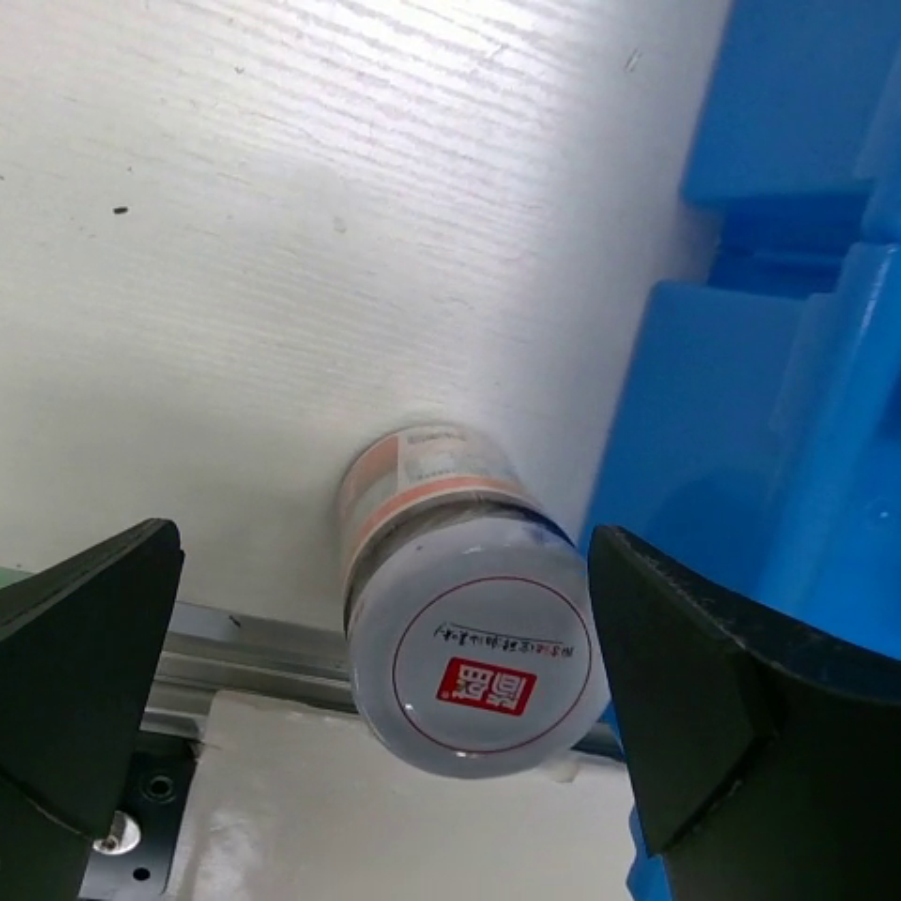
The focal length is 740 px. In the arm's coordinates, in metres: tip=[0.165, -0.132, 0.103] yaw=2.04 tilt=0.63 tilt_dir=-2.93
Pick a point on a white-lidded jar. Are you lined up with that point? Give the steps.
White-lidded jar: at (477, 671)
Where the gripper would land, going straight down: (340, 430)
Gap right in the image ≈ 0.021 m
Gap up in the image ≈ -0.032 m
Image right, in the arm's axes = (cos(yaw), sin(yaw)) = (cos(2.04), sin(2.04)) = (-0.452, 0.892)
Image up, in the arm's axes = (-sin(yaw), cos(yaw)) = (-0.892, -0.452)
Move = gap right · image right + gap up · image up = 0.021 · (-0.452, 0.892) + (-0.032) · (-0.892, -0.452) = (0.019, 0.033) m
Target = tip + move = (0.165, -0.132) + (0.019, 0.033) = (0.184, -0.099) m
Distance to move = √(0.019² + 0.033²) = 0.038 m
Lined up (within 0.02 m)? 0.038 ≥ 0.02, so no
